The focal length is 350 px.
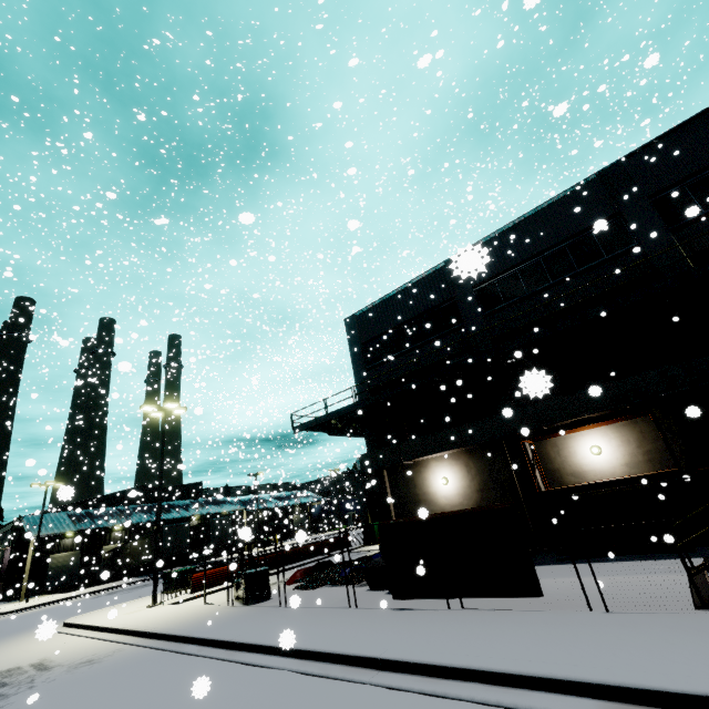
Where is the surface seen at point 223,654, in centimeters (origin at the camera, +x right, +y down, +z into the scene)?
(-336, 767, 907)

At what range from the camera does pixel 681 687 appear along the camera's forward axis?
4227 mm

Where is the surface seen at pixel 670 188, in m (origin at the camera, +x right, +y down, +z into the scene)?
(13.12, -6.87, 14.71)

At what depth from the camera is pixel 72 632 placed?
1546 cm

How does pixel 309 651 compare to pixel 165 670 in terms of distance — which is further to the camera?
pixel 165 670

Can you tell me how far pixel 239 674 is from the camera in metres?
7.80

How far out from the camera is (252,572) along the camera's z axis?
14.6 m

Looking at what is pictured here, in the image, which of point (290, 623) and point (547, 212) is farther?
point (547, 212)

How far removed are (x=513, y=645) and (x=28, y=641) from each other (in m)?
20.8

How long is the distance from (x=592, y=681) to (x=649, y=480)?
32.0 ft

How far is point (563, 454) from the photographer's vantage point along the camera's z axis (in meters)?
15.2

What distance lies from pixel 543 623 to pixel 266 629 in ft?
23.5

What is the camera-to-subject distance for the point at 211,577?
19.7 meters

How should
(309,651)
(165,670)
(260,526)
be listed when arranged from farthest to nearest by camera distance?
(260,526), (165,670), (309,651)

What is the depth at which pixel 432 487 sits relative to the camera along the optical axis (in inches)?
732

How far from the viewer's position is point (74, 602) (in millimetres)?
27359

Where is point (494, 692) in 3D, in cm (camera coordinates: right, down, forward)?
(206, 496, 520)

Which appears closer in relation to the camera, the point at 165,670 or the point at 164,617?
the point at 165,670

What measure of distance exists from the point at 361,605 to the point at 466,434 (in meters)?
8.54

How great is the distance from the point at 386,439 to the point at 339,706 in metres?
15.5

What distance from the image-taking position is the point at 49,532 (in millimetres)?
35781

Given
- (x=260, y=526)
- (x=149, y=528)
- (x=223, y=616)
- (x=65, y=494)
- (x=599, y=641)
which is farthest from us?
(x=260, y=526)

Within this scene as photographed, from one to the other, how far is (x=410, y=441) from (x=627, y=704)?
14.0 meters
